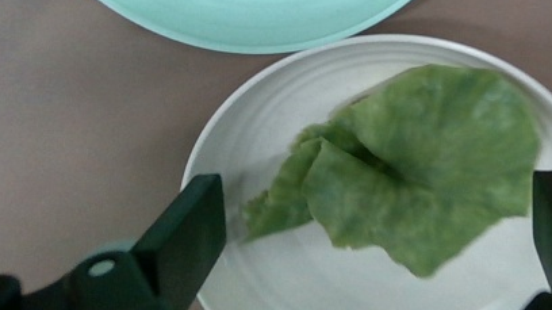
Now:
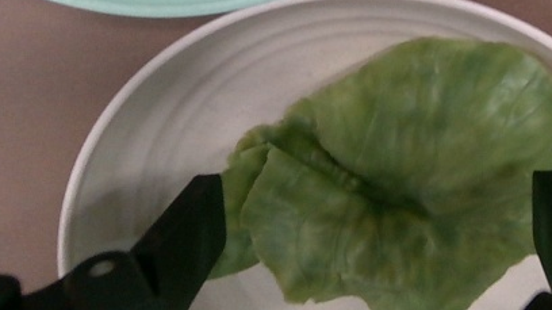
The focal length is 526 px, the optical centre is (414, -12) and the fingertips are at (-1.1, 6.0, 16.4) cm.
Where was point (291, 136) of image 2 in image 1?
[336, 132]
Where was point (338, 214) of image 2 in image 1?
[369, 187]
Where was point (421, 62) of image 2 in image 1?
[428, 82]
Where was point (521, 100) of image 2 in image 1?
[497, 109]
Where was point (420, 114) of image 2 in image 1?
[426, 117]
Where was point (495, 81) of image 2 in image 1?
[479, 96]
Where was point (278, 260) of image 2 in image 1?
[327, 218]
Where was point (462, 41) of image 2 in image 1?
[456, 68]
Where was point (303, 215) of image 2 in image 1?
[346, 187]
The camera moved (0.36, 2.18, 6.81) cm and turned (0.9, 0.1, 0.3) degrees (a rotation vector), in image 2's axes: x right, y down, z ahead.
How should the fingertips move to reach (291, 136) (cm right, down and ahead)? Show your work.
Match in image 1: (336, 132)
Lens distortion: small
Without the rotation = (336, 132) rotated by (-0.9, -0.1, -0.3) degrees = (335, 141)
Disparity in x = 335 − 291 = 44 px
Pixels from centre = 335 − 414 = -79 px
Depth = (focal length × move right − pixels from centre × move ahead) / disparity = (526 × 0.36 − (-79) × 6.81) / 44 = (189.36 − (-537.99)) / 44 = 727.35 / 44 = 16.5 cm
Right of the camera = (x − centre x) × depth / focal length = (291 − 414) × 16.5 / 526 = -3.9 cm
Down from the camera = (y − centre y) × depth / focal length = (136 − (-12)) × 16.5 / 526 = 4.6 cm
From the fingertips = (right, down, depth) − fingertips = (-3.9, 4.6, 16.5) − (-1.1, 6.0, 16.4) = (-2.8, -1.4, 0.1) cm
Is that point where the fingertips would close? maybe
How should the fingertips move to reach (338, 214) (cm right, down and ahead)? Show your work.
Match in image 1: (369, 187)
Lens distortion: small
Without the rotation = (369, 187) rotated by (-0.9, -0.1, -0.3) degrees = (369, 197)
Disparity in x = 369 − 338 = 31 px
Pixels from centre = 369 − 414 = -45 px
Depth = (focal length × move right − pixels from centre × move ahead) / disparity = (526 × 0.36 − (-45) × 6.81) / 31 = (189.36 − (-306.45)) / 31 = 495.81 / 31 = 16.0 cm
Right of the camera = (x − centre x) × depth / focal length = (338 − 414) × 16.0 / 526 = -2.3 cm
Down from the camera = (y − centre y) × depth / focal length = (214 − (-12)) × 16.0 / 526 = 6.9 cm
From the fingertips = (right, down, depth) − fingertips = (-2.3, 6.9, 16.0) − (-1.1, 6.0, 16.4) = (-1.2, 0.9, -0.4) cm
Is that point where the fingertips would close? yes
